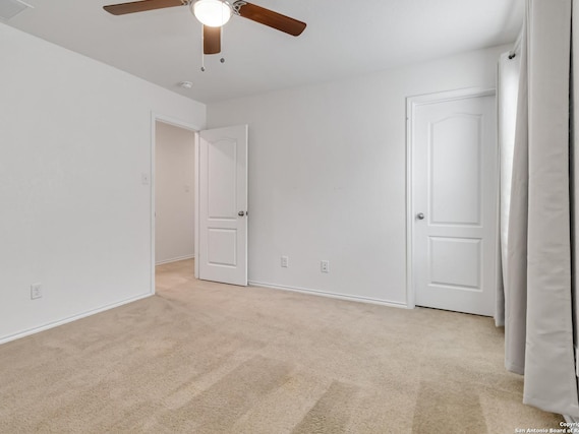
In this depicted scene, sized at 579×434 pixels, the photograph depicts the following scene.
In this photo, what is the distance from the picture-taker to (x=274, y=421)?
1.61 meters

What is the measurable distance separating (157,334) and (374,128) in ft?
9.27

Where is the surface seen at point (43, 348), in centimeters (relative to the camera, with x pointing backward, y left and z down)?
(-239, 181, 96)

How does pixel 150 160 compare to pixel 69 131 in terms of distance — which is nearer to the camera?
pixel 69 131

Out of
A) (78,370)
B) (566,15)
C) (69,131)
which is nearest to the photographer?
(566,15)

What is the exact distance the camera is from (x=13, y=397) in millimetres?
1762

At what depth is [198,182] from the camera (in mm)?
4544

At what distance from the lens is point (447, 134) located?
3239mm

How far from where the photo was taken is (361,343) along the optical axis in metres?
2.55

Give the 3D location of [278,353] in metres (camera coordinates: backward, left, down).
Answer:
(-2.35, 0.08, 0.96)

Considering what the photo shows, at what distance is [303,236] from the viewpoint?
3.94 m

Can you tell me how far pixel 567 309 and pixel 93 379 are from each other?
2.46m

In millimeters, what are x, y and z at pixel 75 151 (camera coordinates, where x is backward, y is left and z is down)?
(-2997, 1964, -598)

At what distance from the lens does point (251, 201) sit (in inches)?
168

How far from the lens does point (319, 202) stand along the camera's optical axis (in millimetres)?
3840

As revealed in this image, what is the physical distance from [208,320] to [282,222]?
1.55 metres

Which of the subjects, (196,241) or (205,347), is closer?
(205,347)

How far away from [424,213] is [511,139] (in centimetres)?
101

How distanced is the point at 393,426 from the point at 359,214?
228cm

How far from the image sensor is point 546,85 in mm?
1490

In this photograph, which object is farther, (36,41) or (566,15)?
(36,41)

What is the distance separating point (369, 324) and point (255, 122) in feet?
8.90

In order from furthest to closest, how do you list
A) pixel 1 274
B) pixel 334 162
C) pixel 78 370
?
1. pixel 334 162
2. pixel 1 274
3. pixel 78 370
